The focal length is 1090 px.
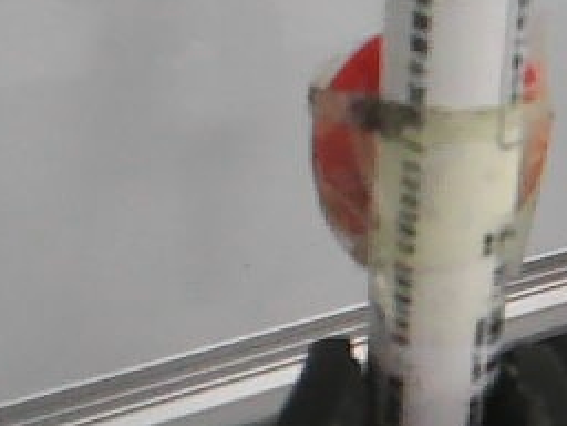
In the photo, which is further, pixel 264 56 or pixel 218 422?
pixel 218 422

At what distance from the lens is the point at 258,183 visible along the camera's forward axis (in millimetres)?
191

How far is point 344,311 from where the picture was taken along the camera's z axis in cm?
21.2

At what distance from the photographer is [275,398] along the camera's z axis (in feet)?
0.697

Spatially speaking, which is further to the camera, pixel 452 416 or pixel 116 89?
pixel 116 89

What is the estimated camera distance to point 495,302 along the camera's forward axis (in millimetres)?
113

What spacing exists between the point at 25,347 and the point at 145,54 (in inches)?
2.16

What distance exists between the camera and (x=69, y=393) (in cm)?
20.1

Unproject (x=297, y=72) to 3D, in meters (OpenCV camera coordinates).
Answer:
(0.002, -0.023, 0.182)

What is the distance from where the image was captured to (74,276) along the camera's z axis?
0.620ft

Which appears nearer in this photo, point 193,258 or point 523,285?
point 193,258

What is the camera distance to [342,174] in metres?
0.116

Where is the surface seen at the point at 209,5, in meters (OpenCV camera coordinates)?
(-0.012, -0.032, 0.171)

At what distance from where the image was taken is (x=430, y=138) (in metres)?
0.104

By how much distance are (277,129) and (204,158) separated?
0.013 m

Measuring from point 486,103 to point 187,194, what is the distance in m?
0.093

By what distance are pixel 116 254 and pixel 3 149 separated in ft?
0.089

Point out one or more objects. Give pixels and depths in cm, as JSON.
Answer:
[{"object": "white marker pen", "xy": [466, 25], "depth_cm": 9.9}]
